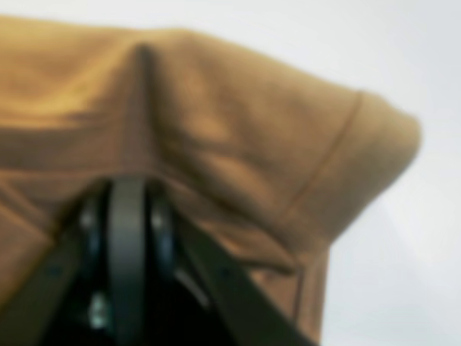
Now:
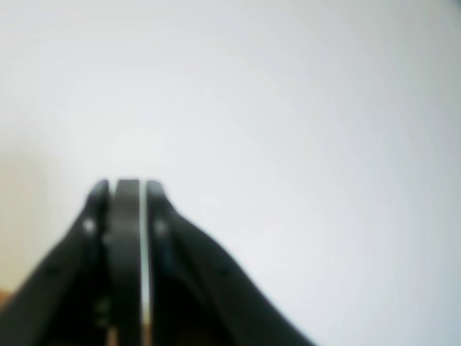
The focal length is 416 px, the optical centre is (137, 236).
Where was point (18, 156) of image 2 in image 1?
out of view
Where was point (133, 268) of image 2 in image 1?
moved
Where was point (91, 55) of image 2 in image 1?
out of view
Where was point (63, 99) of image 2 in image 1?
out of view
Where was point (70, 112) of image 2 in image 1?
out of view
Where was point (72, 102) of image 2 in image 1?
out of view
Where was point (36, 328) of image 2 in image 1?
on the gripper
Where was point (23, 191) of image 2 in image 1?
out of view
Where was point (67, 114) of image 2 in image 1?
out of view
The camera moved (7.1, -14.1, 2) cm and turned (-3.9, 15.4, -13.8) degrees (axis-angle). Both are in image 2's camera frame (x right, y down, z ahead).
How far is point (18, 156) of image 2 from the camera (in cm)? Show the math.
Same point in image 1: out of view, so can't triangulate
Estimated depth ~ 17.0 cm
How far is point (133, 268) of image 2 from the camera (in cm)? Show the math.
Same point in image 1: it moved, so can't triangulate
Estimated depth ~ 9.4 cm
